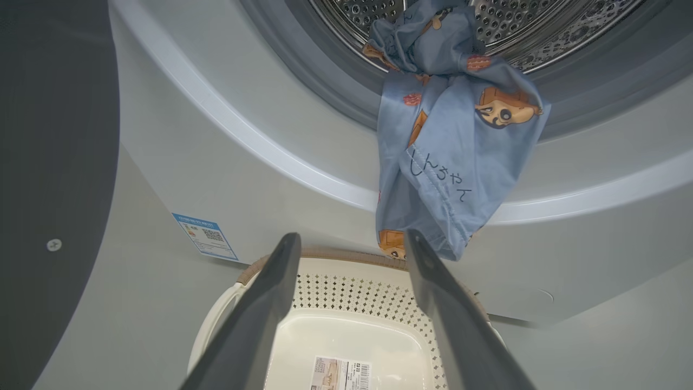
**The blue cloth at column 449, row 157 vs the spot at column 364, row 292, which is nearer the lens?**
Going with the blue cloth at column 449, row 157.

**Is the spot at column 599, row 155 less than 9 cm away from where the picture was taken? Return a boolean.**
False

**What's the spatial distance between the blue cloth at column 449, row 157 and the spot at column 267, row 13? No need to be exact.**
Roughly 17 cm.

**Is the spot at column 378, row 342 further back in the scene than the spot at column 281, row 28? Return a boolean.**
True

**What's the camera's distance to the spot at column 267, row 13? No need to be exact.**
It's about 18 cm away.

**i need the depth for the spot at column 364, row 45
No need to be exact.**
It's 27 cm away.

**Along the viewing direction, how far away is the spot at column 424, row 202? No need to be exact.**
Its depth is about 21 cm.

